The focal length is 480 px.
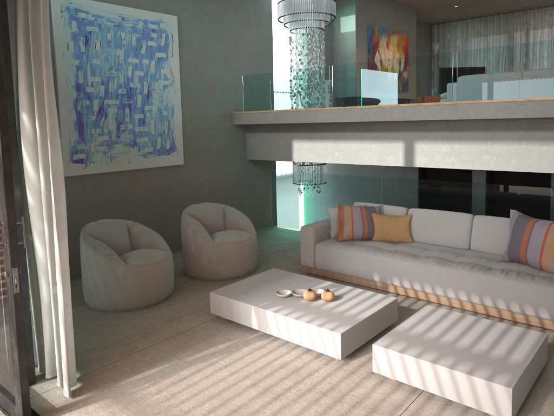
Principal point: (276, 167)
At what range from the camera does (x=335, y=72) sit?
21.1 feet

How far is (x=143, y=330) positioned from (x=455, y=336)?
2592mm

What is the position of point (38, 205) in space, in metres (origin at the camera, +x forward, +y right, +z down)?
(3.25, -1.63, 0.26)

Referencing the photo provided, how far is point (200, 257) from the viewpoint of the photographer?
547 centimetres

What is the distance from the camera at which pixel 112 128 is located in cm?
593

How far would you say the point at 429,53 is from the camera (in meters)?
12.9

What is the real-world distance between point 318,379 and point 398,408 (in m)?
0.59

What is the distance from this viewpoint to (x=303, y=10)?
27.9 ft

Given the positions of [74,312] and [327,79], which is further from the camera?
[327,79]

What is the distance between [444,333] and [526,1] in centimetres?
961

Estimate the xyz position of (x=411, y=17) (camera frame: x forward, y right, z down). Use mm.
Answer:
(10919, 3070, -3439)

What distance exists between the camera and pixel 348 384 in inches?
129

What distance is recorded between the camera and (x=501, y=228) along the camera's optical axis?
16.0ft

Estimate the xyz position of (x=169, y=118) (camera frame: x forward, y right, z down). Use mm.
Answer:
(6567, -1482, -679)

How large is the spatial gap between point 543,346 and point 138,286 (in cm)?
346

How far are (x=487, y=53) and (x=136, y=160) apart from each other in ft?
14.3

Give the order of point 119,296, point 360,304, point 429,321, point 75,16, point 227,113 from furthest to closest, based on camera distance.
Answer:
point 227,113 > point 75,16 > point 119,296 > point 360,304 > point 429,321

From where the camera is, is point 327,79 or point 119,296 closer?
point 119,296

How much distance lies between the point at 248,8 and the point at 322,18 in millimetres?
1232

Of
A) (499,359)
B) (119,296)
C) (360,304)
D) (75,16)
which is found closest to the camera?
(499,359)

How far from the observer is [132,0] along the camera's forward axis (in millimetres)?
6096

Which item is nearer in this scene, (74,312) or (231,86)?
(74,312)

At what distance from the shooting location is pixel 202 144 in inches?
279
